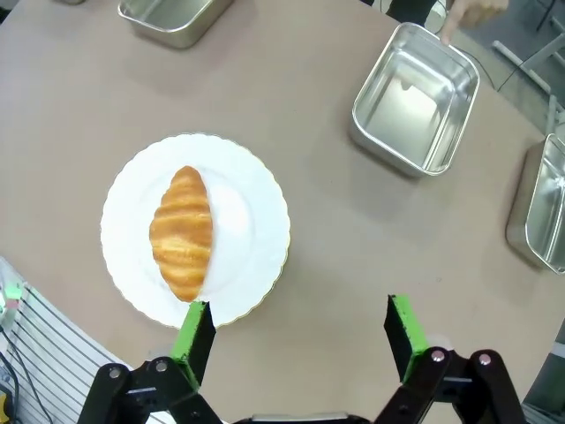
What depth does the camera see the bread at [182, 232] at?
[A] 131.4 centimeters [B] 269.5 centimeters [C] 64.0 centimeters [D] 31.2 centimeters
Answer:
[D] 31.2 centimeters
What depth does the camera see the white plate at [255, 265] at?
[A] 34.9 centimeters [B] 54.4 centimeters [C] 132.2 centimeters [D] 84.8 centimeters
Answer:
[A] 34.9 centimeters
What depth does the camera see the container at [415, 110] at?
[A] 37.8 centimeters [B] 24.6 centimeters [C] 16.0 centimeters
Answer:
[A] 37.8 centimeters
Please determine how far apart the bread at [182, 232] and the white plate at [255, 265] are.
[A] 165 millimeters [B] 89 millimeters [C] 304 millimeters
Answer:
[B] 89 millimeters
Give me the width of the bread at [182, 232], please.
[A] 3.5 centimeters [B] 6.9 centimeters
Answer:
[B] 6.9 centimeters
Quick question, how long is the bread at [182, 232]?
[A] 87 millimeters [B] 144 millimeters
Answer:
[B] 144 millimeters
